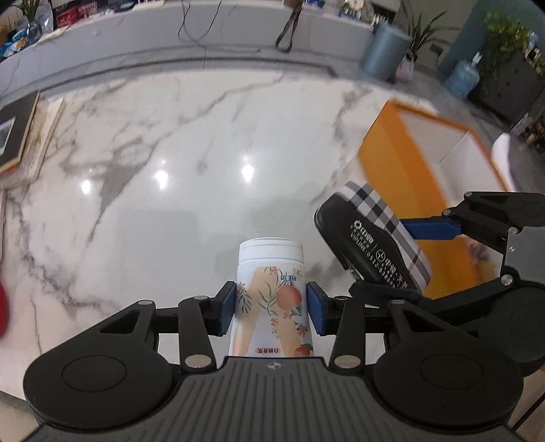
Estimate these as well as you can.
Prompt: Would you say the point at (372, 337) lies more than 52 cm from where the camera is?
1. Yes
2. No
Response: 2

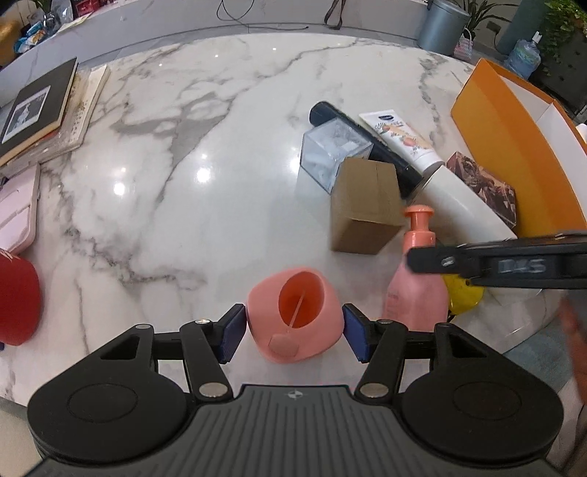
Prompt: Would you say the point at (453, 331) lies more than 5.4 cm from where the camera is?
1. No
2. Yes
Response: 2

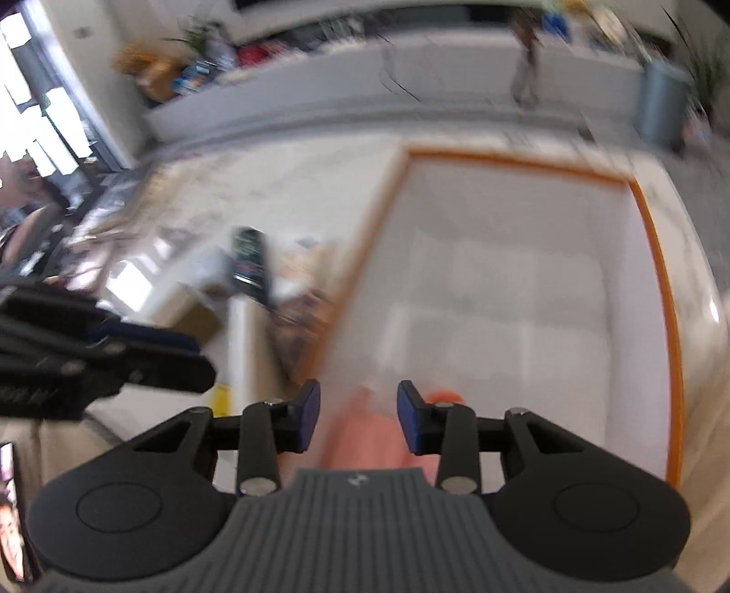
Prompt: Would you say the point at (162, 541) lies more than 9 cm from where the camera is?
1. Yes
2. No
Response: 2

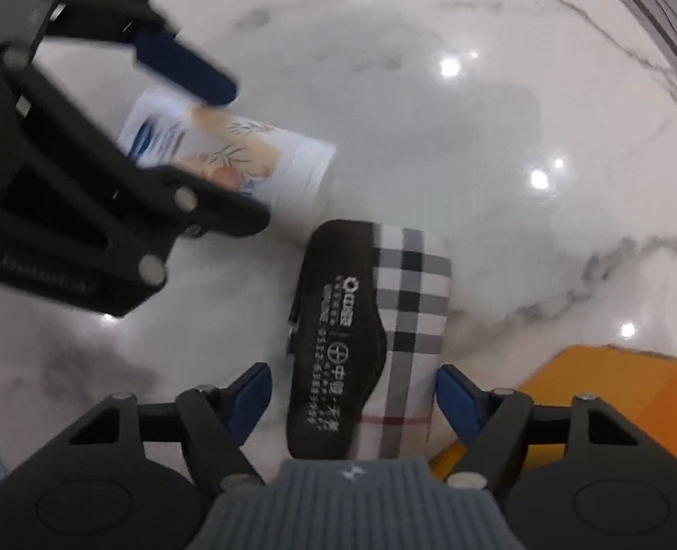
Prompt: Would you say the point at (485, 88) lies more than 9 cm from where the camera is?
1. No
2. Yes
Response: 2

